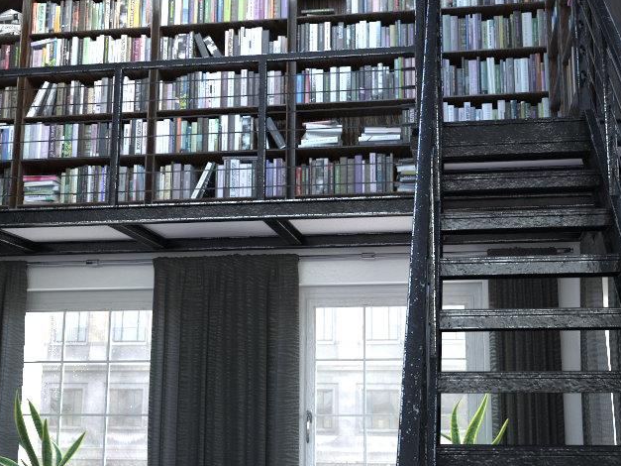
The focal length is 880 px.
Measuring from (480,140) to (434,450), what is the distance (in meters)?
1.57

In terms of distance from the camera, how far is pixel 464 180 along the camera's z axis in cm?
302

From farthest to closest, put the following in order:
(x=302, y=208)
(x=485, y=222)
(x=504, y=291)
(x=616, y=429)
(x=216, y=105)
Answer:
(x=216, y=105), (x=504, y=291), (x=302, y=208), (x=616, y=429), (x=485, y=222)

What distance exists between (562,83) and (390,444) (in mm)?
2479

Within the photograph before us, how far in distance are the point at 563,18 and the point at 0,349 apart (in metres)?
3.97

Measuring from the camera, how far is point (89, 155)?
5.66 meters

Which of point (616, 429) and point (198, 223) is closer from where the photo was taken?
point (616, 429)

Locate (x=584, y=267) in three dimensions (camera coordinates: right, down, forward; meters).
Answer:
(0.80, 0.10, 2.54)

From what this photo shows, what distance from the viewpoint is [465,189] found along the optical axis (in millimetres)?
3021

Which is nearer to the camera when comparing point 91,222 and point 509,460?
point 509,460

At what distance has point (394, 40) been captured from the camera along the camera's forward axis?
17.8ft

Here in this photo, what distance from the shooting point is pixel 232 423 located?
17.5 ft

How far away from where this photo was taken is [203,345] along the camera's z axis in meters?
5.42

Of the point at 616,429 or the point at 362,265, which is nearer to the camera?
the point at 616,429

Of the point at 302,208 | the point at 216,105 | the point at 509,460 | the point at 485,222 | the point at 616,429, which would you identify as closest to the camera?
the point at 509,460

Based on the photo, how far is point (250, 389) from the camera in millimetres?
5353

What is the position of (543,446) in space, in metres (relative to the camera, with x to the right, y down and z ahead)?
(0.52, 0.48, 1.95)

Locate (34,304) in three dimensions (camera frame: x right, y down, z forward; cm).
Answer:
(-185, 48, 594)

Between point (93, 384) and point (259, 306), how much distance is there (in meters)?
1.29

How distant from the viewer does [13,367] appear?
222 inches

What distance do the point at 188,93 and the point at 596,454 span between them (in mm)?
4185

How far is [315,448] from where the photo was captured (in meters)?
5.43

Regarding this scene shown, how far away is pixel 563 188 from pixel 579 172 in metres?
0.13
